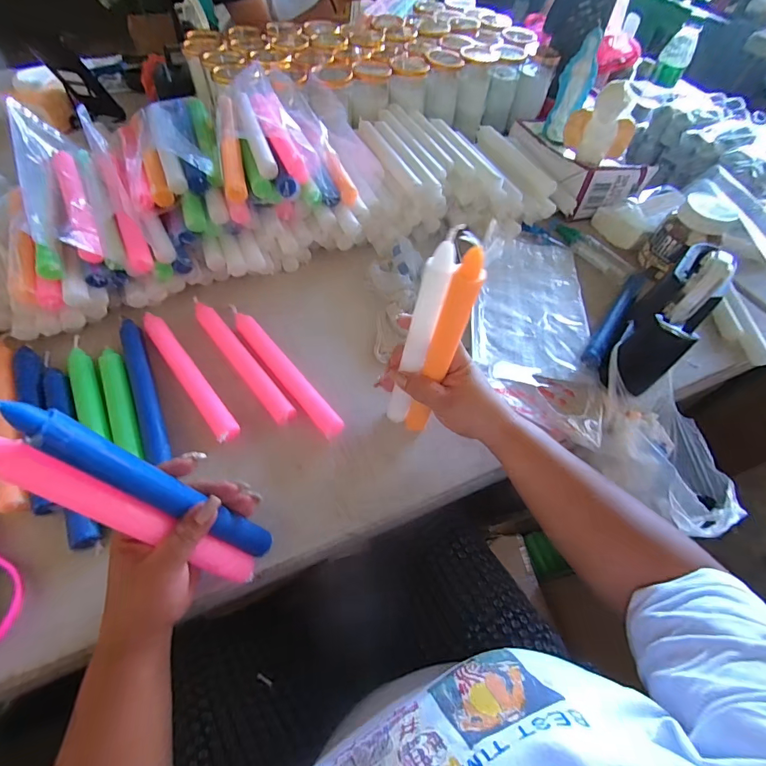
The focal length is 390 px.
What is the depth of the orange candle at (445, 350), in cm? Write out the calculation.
Edges: (479, 246), (417, 432)
Real span ≈ 17.4 cm
Span in the image = √((479 - 417)² + (432 - 246)²) = 196 px
Depth = focal length · real span / span in the image = 390 · 17.4 / 196 = 34.6 cm
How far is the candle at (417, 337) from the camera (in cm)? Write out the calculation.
Edges: (454, 228), (390, 419)
Real span ≈ 18.2 cm
Span in the image = √((454 - 390)² + (419 - 228)²) = 201 px
Depth = focal length · real span / span in the image = 390 · 18.2 / 201 = 35.3 cm
